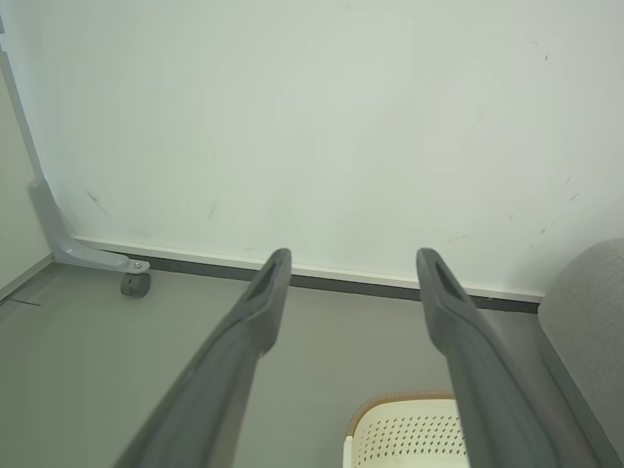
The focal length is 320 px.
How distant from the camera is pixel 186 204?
720 millimetres

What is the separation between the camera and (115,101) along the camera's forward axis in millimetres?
630

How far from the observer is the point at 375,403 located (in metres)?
0.42

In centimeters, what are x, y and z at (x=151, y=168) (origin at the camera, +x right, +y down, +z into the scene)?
(-32.8, -13.6, 68.8)

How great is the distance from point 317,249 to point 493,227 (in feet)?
1.33

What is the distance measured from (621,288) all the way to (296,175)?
0.62 metres

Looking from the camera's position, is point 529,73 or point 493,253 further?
point 493,253

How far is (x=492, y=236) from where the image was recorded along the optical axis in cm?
67.2

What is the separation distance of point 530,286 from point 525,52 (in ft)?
1.77

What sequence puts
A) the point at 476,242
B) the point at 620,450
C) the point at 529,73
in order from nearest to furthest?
the point at 620,450 → the point at 529,73 → the point at 476,242

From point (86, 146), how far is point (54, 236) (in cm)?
20.1

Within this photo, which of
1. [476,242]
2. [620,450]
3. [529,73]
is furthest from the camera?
[476,242]

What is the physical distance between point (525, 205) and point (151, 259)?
865 mm

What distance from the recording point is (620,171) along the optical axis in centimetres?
56.7

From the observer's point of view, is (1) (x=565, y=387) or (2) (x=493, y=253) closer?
(1) (x=565, y=387)

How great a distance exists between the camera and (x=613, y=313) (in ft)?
1.42

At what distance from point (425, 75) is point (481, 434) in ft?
1.98

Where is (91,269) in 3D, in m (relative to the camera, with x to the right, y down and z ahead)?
(-0.520, 0.085, 0.790)

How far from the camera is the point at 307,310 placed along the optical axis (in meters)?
0.74

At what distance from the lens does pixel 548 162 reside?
0.58 meters

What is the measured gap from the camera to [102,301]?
718 millimetres

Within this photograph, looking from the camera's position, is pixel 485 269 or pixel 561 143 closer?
pixel 561 143

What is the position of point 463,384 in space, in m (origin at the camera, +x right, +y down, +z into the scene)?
(0.035, 0.035, 0.068)
